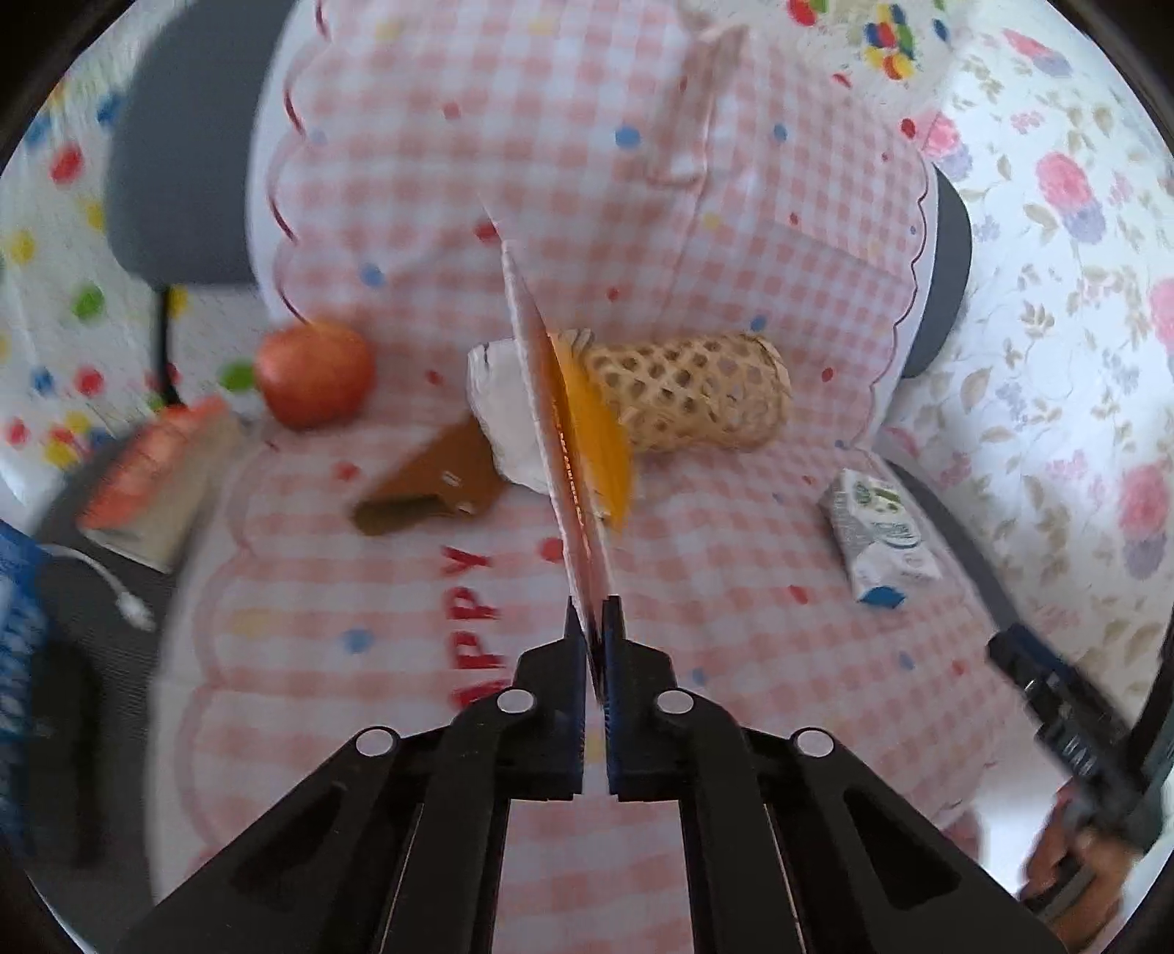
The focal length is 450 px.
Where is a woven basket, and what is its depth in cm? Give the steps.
Position in the image: (715, 389)
Edges: (682, 339), (690, 445)
Size in the image = sqrt((690 - 682)^2 + (445 - 339)^2) = 106 px
Physical size ≈ 6.8 cm
Depth = focal length * physical size / size in the image = 450 * 6.8 / 106 = 28.9 cm
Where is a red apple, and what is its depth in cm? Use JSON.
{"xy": [312, 369], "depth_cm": 21.8}
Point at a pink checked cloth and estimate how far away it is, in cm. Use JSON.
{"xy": [670, 177], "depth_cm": 22.7}
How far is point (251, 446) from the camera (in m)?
0.22
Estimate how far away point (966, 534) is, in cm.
38.0
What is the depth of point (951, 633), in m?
0.27
